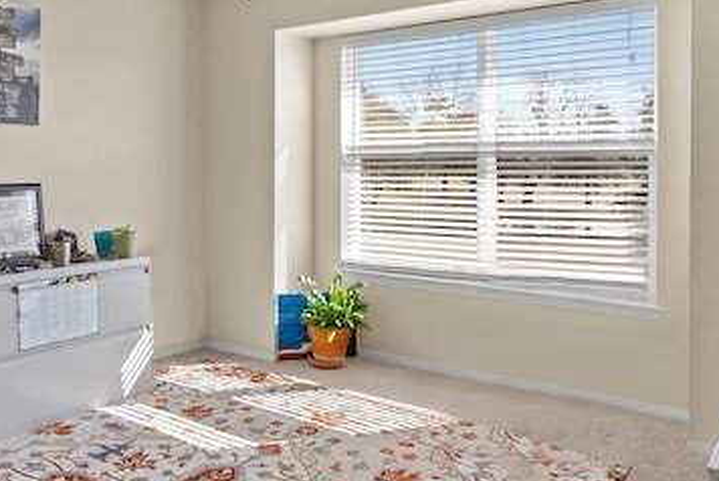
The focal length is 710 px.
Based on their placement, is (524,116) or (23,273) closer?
(23,273)

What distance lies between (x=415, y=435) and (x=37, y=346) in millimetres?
1936

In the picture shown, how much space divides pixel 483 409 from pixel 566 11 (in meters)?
2.26

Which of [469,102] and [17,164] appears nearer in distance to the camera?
[17,164]

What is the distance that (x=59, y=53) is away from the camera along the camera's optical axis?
404cm

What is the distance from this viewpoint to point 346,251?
16.7 ft

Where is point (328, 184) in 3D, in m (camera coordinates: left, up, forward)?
(0.24, 0.40, 5.14)

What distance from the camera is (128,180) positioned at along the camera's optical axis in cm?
453

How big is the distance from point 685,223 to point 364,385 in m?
1.99

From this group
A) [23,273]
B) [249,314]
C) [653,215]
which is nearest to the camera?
[23,273]

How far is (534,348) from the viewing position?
435 cm

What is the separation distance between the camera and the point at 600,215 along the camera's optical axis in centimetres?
415

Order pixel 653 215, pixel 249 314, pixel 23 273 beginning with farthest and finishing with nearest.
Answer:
pixel 249 314 → pixel 653 215 → pixel 23 273

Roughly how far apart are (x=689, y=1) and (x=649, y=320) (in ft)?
5.46

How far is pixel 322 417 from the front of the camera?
376 centimetres

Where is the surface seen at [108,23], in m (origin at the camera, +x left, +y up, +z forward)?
(1.58, 1.37, 4.34)

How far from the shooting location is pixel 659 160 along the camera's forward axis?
3974mm

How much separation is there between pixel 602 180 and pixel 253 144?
225 cm

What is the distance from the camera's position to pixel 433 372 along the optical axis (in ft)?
15.3

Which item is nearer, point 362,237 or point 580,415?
point 580,415

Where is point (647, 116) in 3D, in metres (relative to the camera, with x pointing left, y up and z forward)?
(-1.52, 0.66, 3.99)

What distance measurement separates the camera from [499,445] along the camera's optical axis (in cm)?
343

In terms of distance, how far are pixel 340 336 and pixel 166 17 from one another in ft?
8.09
